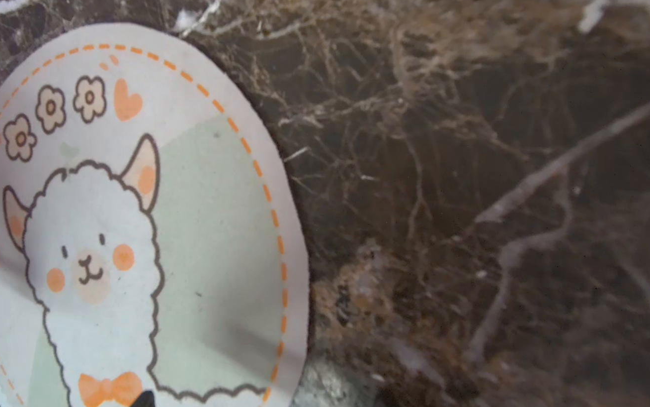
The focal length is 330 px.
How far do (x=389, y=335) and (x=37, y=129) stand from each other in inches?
6.26

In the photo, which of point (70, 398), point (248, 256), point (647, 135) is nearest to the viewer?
point (647, 135)

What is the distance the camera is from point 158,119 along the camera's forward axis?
112 mm

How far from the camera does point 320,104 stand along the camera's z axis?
0.101 m

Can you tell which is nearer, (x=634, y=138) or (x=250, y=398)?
(x=634, y=138)

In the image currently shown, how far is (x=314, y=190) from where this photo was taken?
0.342 feet

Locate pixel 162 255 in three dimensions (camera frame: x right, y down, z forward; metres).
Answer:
(-0.061, 0.018, 0.118)

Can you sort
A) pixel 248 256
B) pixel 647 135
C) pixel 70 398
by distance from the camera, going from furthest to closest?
1. pixel 70 398
2. pixel 248 256
3. pixel 647 135

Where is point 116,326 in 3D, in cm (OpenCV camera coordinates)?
(-8.5, 4.7, 12.5)

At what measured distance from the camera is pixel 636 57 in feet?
0.287

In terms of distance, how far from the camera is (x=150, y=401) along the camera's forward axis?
3.23 inches

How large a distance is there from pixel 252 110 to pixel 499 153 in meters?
0.069

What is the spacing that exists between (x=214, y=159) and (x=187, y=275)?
4.1 cm

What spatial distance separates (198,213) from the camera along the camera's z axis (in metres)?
0.113

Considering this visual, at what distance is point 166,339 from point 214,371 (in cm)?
2.2

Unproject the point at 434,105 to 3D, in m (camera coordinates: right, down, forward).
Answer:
(0.028, -0.025, 0.096)

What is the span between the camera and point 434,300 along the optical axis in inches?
3.99

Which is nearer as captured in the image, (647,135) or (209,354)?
(647,135)

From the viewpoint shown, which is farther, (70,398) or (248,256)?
(70,398)

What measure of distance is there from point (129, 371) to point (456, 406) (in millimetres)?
117

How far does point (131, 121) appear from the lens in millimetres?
114

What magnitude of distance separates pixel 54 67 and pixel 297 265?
0.126 metres

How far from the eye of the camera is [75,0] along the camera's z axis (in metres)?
0.114
